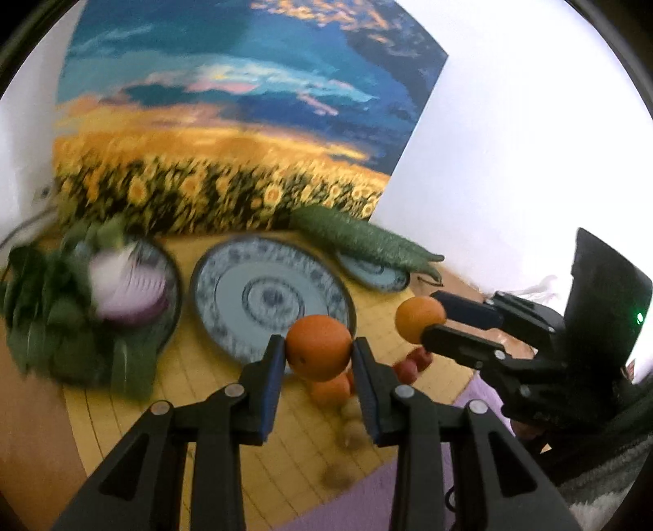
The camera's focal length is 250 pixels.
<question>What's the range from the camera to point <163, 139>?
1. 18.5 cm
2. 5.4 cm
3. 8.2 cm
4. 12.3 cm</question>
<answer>1</answer>
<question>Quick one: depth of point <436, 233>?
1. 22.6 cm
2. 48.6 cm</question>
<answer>2</answer>
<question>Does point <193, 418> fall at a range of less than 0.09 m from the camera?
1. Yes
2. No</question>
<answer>1</answer>
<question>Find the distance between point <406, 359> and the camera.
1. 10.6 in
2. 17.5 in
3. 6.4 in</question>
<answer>1</answer>
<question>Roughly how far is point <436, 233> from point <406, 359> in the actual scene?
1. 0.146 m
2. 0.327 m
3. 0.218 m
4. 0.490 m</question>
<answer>2</answer>
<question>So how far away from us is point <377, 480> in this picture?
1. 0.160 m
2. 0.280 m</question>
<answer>1</answer>
